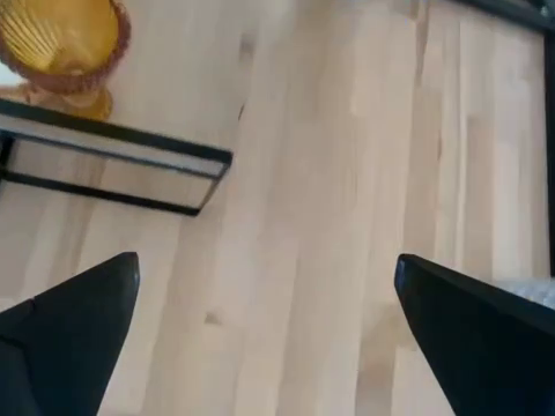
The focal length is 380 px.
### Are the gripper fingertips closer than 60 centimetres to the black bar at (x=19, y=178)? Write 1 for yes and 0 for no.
1

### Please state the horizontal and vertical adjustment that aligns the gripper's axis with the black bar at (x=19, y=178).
left by 23.7 centimetres, down by 5.3 centimetres

